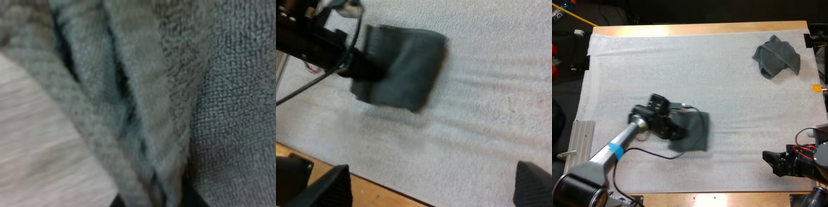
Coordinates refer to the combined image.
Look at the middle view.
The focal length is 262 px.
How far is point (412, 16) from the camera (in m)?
0.518
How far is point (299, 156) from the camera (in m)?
0.557
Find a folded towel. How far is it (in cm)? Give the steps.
Position in the image: (406, 73)
Endpoints: (388, 105), (409, 28)
Size in the image = √((409 − 388)² + (105 − 28)²) = 80 px
True size ≈ 15.4 cm
Distance = focal length × true size ÷ size in the image = 262 × 15.4 ÷ 80 = 50.4 cm
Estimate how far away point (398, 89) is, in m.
0.477
